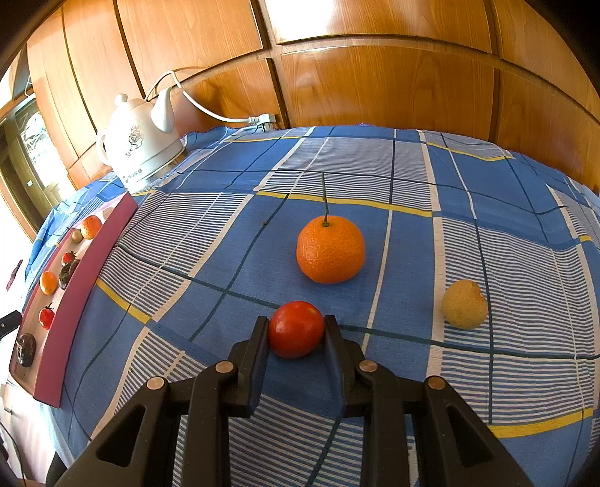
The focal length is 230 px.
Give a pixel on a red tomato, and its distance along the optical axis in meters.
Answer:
[296, 329], 0.103 meters

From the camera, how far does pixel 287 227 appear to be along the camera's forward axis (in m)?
0.18

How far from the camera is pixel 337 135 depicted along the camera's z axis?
29.5cm

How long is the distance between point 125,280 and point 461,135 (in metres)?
0.51

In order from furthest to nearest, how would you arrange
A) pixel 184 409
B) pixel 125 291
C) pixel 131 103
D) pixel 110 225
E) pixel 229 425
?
1. pixel 131 103
2. pixel 110 225
3. pixel 125 291
4. pixel 229 425
5. pixel 184 409

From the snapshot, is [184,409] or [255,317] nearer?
[184,409]

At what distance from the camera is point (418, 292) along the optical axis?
12.4cm

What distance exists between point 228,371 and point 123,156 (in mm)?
417

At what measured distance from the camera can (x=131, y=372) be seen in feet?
0.37

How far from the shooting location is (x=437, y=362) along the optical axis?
0.308 ft

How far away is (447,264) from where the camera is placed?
0.13 m

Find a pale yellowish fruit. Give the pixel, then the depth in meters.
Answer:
[465,304], 0.093 meters

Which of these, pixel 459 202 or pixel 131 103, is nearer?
pixel 459 202

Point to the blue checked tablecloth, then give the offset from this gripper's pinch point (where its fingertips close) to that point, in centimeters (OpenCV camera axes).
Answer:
(488, 210), offset (17.6, -8.4, 2.4)

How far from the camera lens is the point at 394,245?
0.497 ft

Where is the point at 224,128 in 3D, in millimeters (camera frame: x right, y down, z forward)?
(-157, -291, 428)

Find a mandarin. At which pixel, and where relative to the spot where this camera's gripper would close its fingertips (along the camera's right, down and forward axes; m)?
[331, 250], offset (0.018, -0.042, -0.005)

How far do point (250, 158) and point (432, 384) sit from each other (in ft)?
1.03

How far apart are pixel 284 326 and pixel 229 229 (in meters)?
0.12

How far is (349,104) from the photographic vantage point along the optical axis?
12.64 inches

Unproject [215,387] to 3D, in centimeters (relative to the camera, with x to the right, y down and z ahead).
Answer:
(-2.7, 4.2, 6.6)
